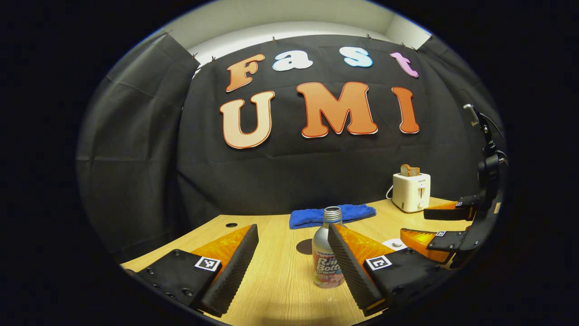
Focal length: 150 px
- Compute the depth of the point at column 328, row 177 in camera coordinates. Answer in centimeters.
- 61.6 cm
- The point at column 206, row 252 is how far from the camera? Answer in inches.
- 2.8 in
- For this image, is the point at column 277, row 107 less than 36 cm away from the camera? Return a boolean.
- False
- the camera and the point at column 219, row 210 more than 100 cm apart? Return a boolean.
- False
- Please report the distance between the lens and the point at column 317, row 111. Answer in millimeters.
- 598 mm
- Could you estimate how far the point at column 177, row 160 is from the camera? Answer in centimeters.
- 66.5 cm
